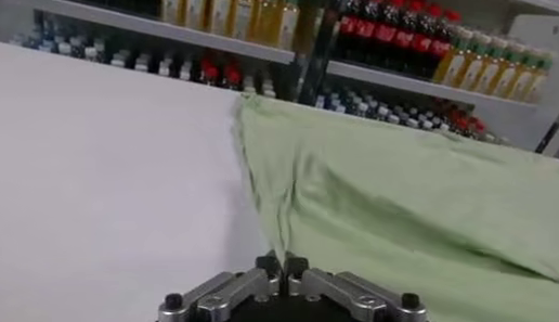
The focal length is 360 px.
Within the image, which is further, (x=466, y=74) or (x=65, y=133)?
(x=466, y=74)

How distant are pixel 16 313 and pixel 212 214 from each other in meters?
0.13

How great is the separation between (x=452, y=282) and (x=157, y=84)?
14.78 inches

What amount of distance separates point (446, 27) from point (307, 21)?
500 mm

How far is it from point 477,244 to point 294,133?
0.21 metres

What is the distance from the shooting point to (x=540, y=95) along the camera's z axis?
1423mm

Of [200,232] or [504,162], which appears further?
[504,162]

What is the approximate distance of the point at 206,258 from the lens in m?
0.22

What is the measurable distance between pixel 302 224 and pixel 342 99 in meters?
1.20

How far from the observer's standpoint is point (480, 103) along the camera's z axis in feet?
4.53

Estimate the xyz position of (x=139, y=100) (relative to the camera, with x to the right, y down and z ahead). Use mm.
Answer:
(-154, -66, 385)

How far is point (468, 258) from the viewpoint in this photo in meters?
0.32

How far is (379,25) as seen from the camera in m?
1.21

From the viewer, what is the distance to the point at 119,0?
41.35 inches

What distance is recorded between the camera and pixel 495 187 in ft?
1.48

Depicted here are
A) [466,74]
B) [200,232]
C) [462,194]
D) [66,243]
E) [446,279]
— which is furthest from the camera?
[466,74]

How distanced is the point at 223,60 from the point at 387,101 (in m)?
0.70

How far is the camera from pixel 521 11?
159.3 cm

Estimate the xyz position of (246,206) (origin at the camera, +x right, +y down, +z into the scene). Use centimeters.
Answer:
(-2.6, 3.6, 27.9)

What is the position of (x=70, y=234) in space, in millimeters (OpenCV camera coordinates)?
(-126, 44, 206)

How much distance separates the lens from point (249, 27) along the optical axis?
3.756ft

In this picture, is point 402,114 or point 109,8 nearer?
point 109,8

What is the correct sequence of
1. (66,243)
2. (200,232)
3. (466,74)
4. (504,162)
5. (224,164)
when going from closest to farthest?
(66,243) → (200,232) → (224,164) → (504,162) → (466,74)
